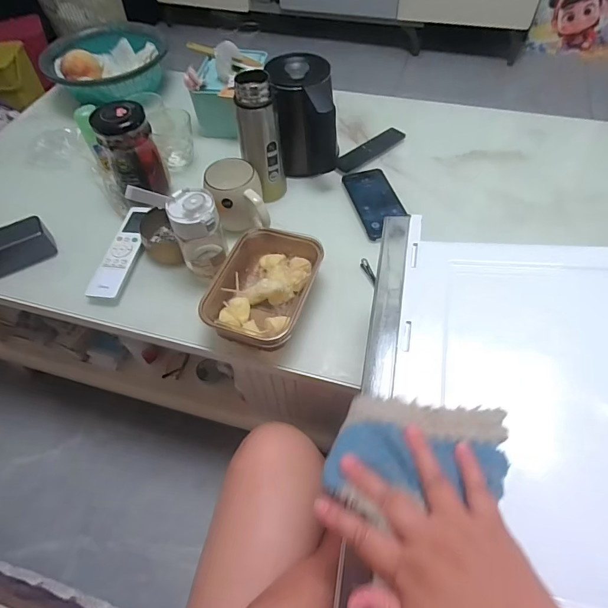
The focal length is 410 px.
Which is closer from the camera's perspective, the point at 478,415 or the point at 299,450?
the point at 478,415

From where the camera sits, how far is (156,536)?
808 millimetres

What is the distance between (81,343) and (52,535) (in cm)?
38.6

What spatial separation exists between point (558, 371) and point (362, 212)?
0.43 m

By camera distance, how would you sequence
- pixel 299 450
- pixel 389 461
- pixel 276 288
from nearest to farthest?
pixel 389 461 < pixel 299 450 < pixel 276 288

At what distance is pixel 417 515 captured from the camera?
0.27 meters

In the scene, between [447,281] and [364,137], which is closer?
[447,281]

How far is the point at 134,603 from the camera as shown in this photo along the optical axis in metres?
0.73

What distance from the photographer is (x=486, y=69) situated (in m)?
1.81

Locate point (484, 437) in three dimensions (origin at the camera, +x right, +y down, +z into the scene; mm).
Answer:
(135, 100, 307)

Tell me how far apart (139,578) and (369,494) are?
698 mm

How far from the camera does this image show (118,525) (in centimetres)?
83.5

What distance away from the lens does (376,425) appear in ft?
1.07

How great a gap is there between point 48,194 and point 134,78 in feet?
1.07

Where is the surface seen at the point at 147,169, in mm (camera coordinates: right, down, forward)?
(-262, -227, 688)

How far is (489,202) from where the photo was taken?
69.6 cm

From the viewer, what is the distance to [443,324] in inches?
14.32

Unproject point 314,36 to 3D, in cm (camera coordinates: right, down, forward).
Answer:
(4.9, -127.6, 195.7)

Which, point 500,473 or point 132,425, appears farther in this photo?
point 132,425

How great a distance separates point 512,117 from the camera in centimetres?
81.5

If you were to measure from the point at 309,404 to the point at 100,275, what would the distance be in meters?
0.38

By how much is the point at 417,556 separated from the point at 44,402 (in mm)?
1056

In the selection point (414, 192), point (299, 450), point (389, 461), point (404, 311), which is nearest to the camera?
point (389, 461)
